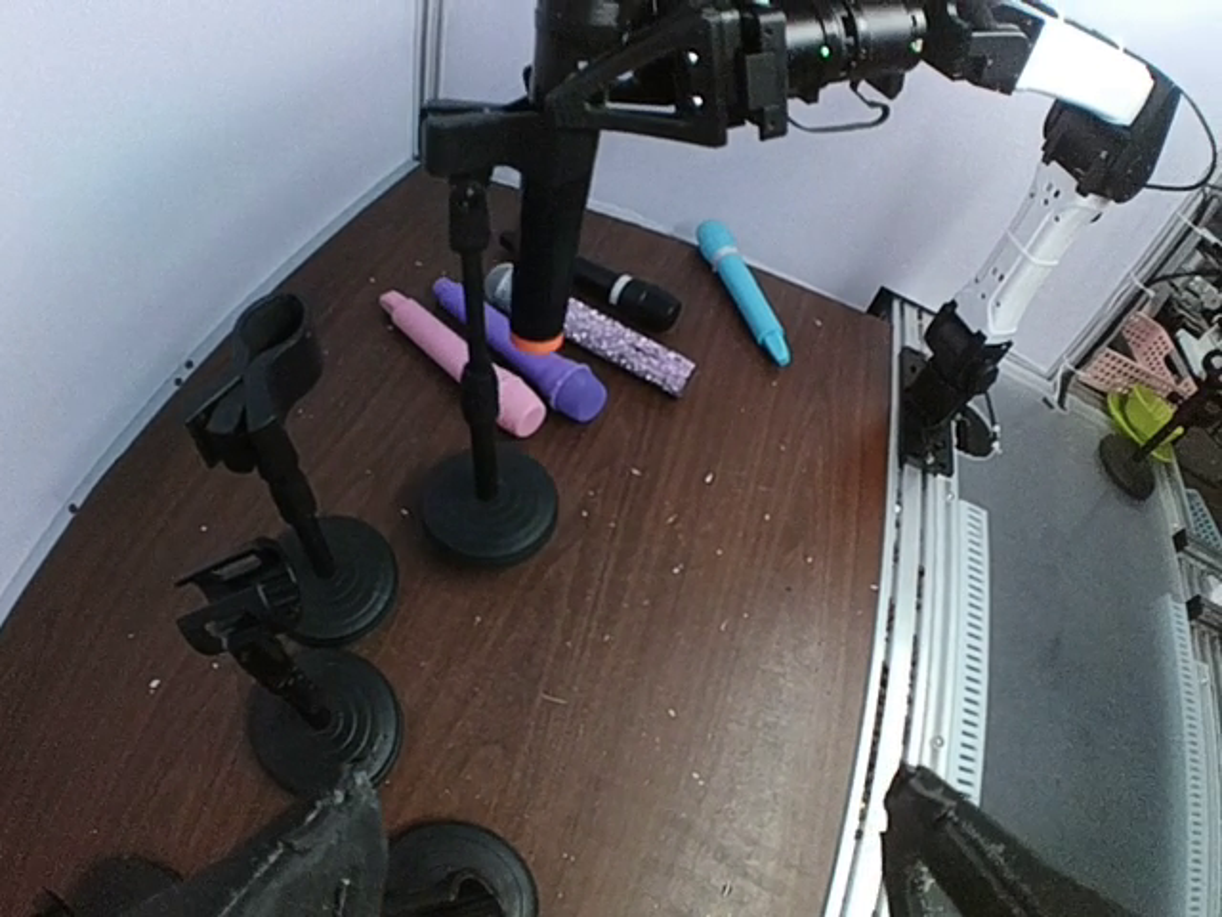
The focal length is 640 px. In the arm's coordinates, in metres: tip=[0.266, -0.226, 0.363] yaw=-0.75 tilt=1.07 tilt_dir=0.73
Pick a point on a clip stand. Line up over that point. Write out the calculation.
Clip stand: pixel (340, 562)
Going straight down, the gripper lands at: (546, 871)
Gap right in the picture ≈ -0.172 m
Gap up in the picture ≈ 0.206 m
Picture right, in the arm's axes = (cos(yaw), sin(yaw)) = (cos(-0.75), sin(-0.75)) = (0.732, -0.682)
Picture up, in the arm's axes = (-sin(yaw), cos(yaw)) = (0.682, 0.732)
Move = gap right × picture right + gap up × picture up = -0.172 × (0.732, -0.682) + 0.206 × (0.682, 0.732) = (0.015, 0.268) m
Goal = tip + move = (0.266, -0.226) + (0.015, 0.268) = (0.281, 0.042) m
Distance to move = √(0.015² + 0.268²) = 0.268 m
Lined up to begin with (within 0.02 m)? 0.268 ≥ 0.02, so no
